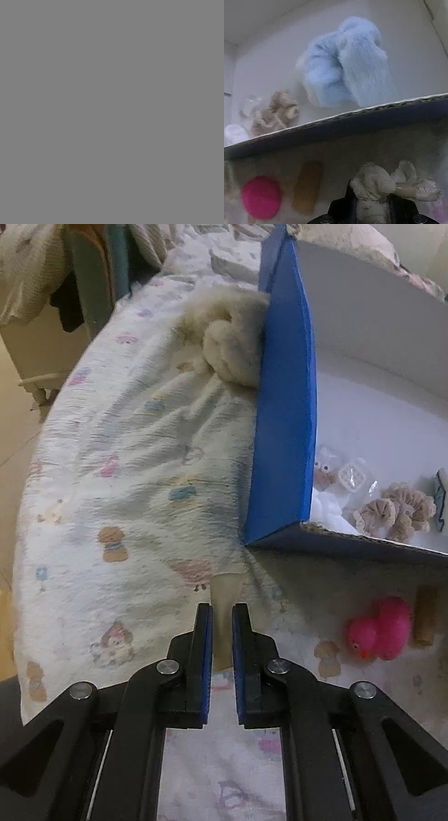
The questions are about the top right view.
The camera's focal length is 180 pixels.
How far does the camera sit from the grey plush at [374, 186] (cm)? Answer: From where the picture was taken, the grey plush at [374, 186] is about 9.2 cm away.
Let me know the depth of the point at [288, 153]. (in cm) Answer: The z-distance from the camera to the point at [288, 153] is 20.1 cm.
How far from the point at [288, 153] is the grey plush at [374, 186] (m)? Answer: Between the grey plush at [374, 186] and the point at [288, 153], the distance is 0.133 m.
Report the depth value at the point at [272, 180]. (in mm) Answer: The depth of the point at [272, 180] is 185 mm.
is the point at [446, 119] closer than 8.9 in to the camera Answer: Yep.
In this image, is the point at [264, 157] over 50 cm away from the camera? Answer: Nope.
